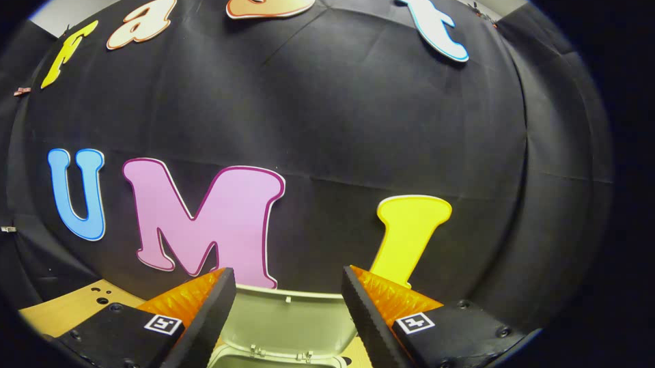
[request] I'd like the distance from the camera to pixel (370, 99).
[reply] Roughly 35.3cm from the viewpoint.
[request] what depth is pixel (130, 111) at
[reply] It's about 29.0cm away.
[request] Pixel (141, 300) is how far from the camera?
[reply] About 49.1cm from the camera.
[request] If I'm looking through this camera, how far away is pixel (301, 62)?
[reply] It's 32.9cm away.
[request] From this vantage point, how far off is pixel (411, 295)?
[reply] Depth: 10.0cm.
